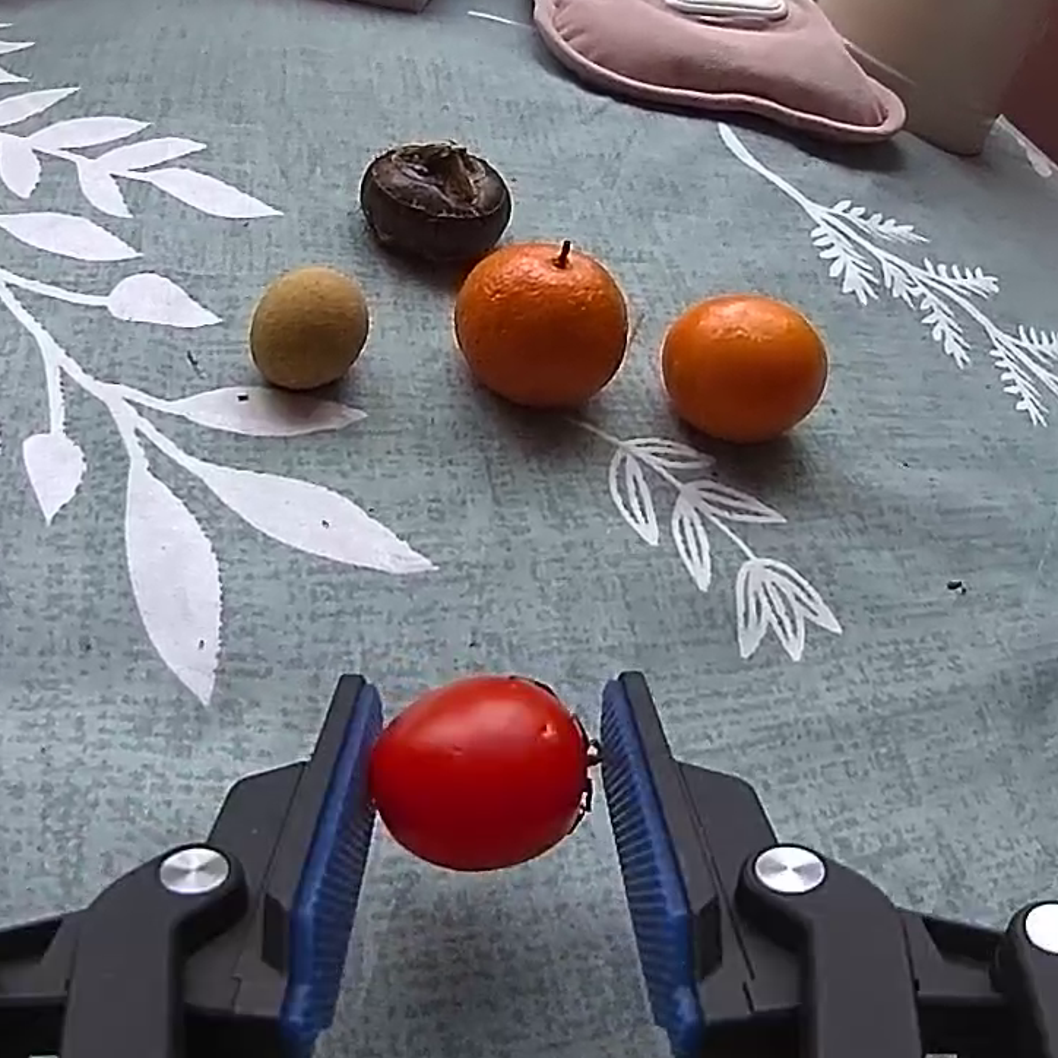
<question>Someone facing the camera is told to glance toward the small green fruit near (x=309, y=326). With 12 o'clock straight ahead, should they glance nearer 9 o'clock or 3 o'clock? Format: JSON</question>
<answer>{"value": "3 o'clock"}</answer>
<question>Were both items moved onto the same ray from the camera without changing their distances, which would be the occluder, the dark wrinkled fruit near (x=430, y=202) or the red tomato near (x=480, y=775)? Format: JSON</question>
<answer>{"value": "the red tomato"}</answer>
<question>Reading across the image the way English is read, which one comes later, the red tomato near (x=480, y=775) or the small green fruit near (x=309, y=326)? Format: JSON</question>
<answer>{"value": "the red tomato"}</answer>
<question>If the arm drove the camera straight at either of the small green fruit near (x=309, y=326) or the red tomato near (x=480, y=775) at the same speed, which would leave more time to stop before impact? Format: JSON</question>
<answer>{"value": "the small green fruit"}</answer>
